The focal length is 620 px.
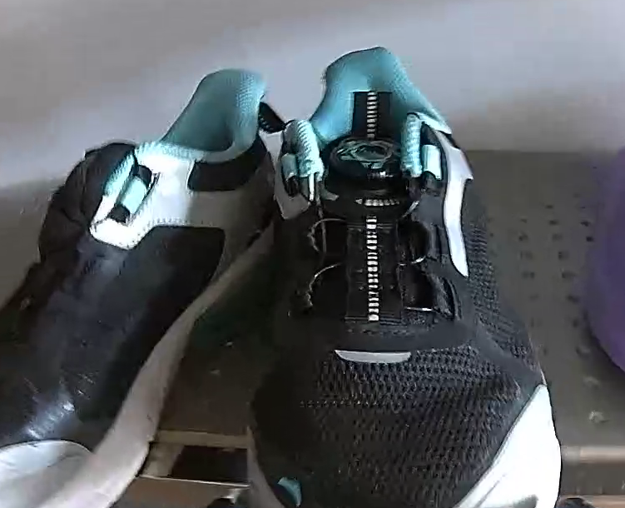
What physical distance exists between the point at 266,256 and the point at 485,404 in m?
0.150

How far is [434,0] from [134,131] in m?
0.252

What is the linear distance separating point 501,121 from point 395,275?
1.036 feet

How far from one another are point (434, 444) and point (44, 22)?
0.474 meters

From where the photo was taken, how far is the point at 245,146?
9.76 inches

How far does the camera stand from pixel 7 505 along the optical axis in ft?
0.565

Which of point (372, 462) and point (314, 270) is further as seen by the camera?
point (314, 270)

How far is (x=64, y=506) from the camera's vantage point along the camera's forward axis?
0.187 m

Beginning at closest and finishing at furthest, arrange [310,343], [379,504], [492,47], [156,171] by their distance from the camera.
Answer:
1. [379,504]
2. [310,343]
3. [156,171]
4. [492,47]

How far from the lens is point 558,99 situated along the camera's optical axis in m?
0.407

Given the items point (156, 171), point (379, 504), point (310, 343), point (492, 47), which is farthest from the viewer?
point (492, 47)

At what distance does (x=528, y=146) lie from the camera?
43.2cm

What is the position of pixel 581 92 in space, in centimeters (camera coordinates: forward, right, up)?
(40.0, 18.4, 12.1)

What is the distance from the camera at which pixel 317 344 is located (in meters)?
0.135

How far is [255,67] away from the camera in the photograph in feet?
1.436

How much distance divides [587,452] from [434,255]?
4.27 inches

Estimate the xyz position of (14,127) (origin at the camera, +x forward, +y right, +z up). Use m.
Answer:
(0.505, -0.269, 0.122)

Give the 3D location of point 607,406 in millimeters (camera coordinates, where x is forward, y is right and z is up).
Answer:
(216, 115, -58)

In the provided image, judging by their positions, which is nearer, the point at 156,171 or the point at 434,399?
the point at 434,399

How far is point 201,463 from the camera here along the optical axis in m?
0.229

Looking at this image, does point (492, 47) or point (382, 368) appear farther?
point (492, 47)

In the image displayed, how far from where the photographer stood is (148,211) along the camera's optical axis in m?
0.210

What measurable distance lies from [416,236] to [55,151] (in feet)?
1.452
